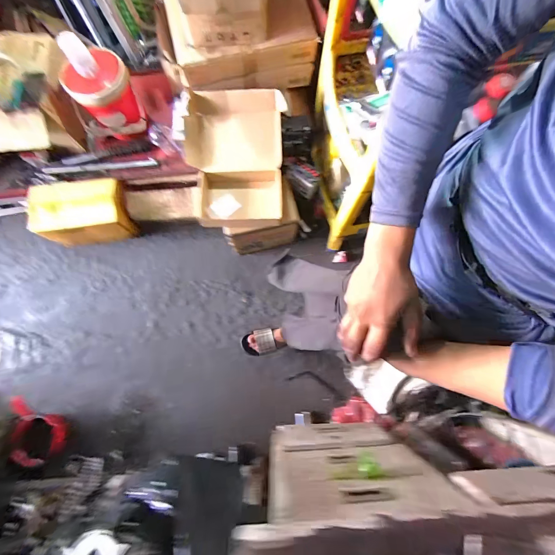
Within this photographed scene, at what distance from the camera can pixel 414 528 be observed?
40.9cm

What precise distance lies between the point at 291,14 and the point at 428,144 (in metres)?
1.269

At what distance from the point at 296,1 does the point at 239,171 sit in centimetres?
73.1

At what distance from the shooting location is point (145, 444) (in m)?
1.072

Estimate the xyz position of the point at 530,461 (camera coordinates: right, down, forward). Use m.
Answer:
(0.824, 0.601, 0.862)

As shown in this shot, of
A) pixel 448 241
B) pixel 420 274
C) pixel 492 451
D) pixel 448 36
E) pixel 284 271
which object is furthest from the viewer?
pixel 492 451

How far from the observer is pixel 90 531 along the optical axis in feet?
2.760

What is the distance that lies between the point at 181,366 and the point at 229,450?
1.363 feet

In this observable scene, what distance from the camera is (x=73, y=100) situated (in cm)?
100.1

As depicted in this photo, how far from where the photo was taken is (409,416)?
1.069 metres

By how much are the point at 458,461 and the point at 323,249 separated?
0.940 meters

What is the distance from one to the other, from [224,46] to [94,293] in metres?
1.151

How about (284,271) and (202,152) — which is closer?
(284,271)

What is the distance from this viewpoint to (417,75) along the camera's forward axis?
0.267 m

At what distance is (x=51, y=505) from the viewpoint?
0.912 m

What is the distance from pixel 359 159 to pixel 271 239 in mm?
535

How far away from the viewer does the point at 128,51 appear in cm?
138.0

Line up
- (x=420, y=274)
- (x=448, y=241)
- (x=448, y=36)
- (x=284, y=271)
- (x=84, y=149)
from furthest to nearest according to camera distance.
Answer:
(x=84, y=149) → (x=284, y=271) → (x=420, y=274) → (x=448, y=241) → (x=448, y=36)

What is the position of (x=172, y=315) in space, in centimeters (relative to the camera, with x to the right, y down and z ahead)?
(-48.3, 17.7, 122.2)

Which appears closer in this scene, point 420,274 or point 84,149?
point 420,274

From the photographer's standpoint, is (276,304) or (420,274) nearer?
(420,274)

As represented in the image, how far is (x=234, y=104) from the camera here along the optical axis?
3.197 feet

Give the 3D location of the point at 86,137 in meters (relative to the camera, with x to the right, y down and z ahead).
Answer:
(-0.821, -0.601, 1.134)
